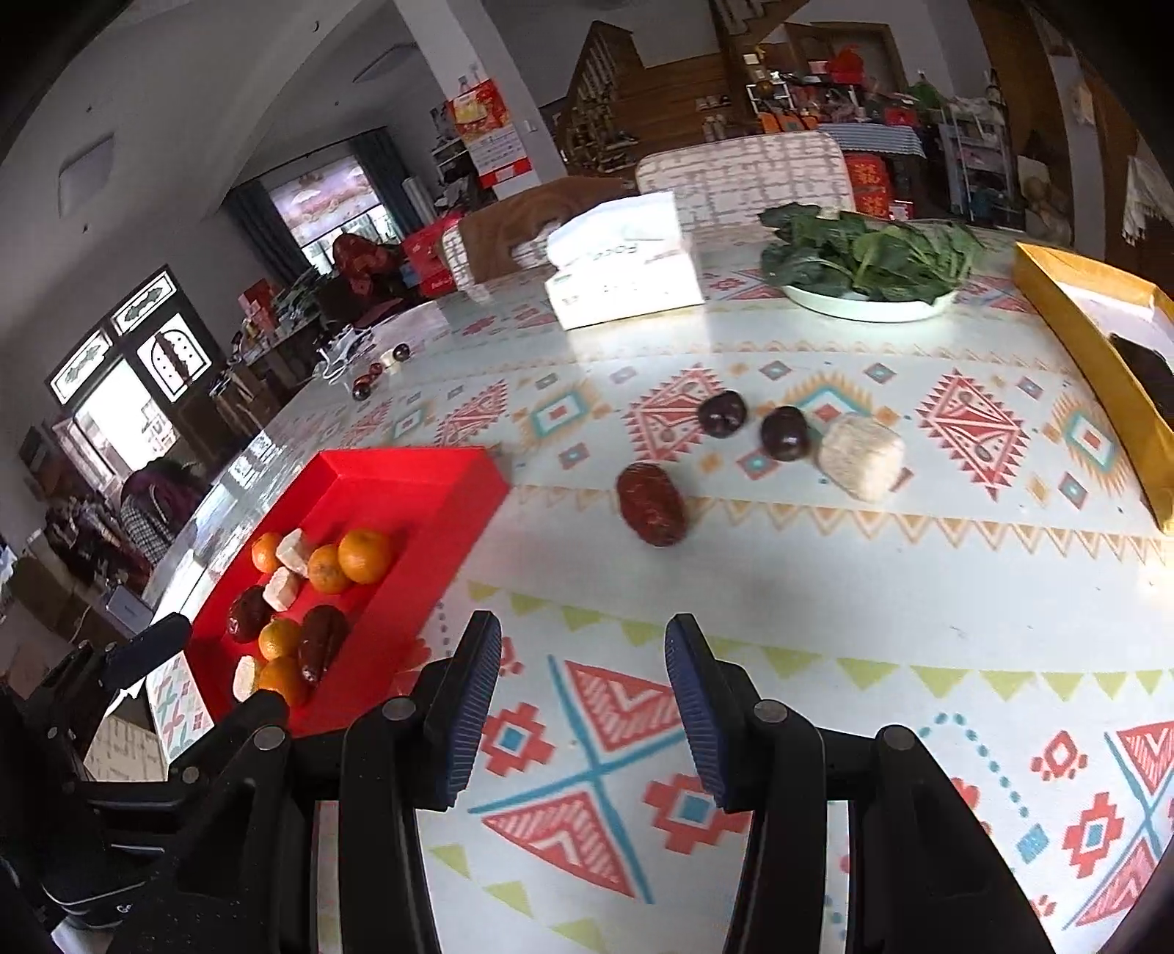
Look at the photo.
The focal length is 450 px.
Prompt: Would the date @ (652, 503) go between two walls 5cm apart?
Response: yes

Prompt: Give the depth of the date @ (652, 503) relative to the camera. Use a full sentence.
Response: The date @ (652, 503) lies at roughly 19.5cm from the camera.

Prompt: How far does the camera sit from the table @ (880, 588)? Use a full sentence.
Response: Looking through the camera, the table @ (880, 588) is about 14.9cm away.

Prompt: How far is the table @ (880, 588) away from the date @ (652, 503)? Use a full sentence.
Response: The table @ (880, 588) and the date @ (652, 503) are 10.5cm apart.

